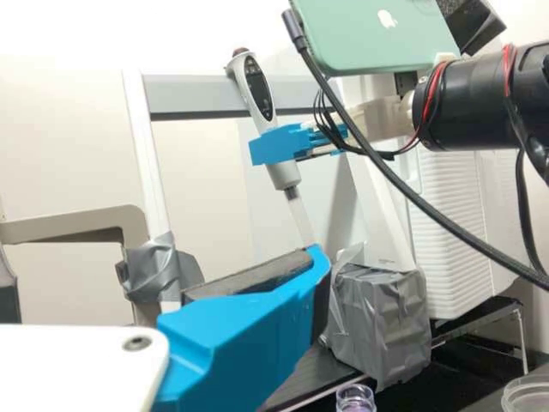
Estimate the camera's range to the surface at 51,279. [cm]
About 66.7 cm
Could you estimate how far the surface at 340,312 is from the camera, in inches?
About 19.8 in
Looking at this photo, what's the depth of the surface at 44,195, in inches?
About 25.5 in
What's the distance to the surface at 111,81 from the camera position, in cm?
About 70.4 cm
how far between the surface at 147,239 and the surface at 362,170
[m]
About 0.291 m
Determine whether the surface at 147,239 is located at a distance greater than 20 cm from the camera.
Yes
